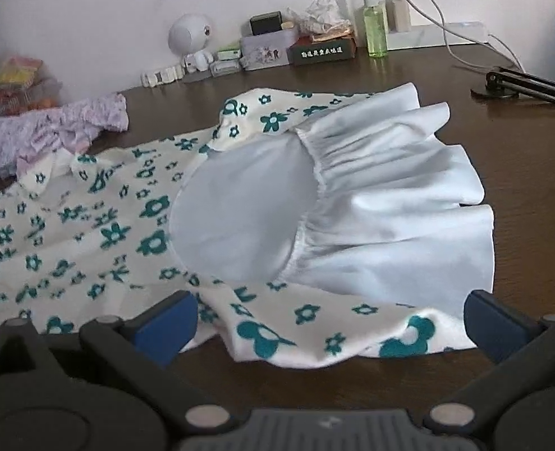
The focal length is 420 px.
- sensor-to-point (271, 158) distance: 39.0 centimeters
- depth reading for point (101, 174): 44.4 centimeters
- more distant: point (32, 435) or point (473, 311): Point (473, 311)
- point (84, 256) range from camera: 32.2 centimeters
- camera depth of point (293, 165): 36.5 centimeters
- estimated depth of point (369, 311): 19.5 centimeters
